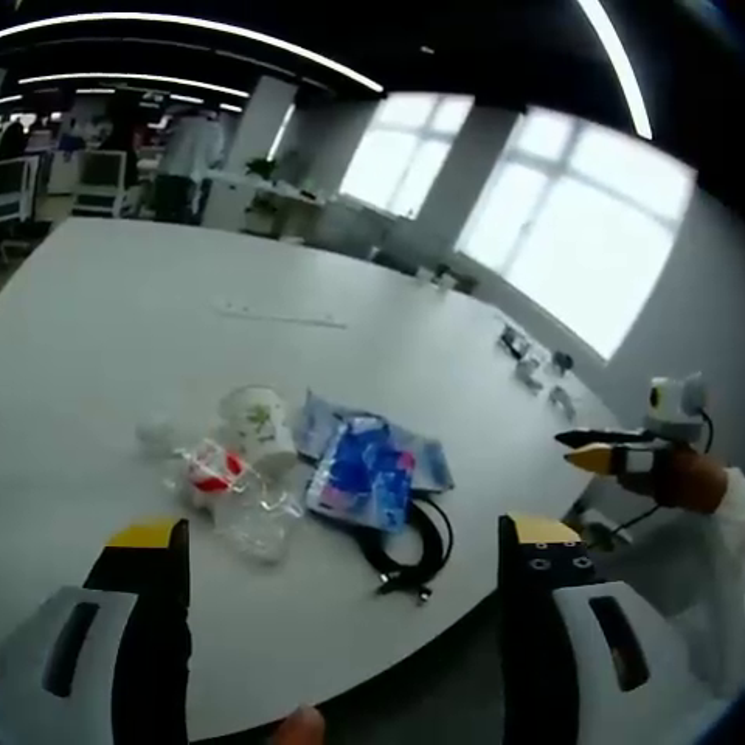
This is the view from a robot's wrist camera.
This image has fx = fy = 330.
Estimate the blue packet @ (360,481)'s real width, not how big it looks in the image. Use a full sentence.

The estimated width of the blue packet @ (360,481) is 10.8 cm.

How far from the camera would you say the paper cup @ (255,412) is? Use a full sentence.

The camera is separated from the paper cup @ (255,412) by 32.1 cm.

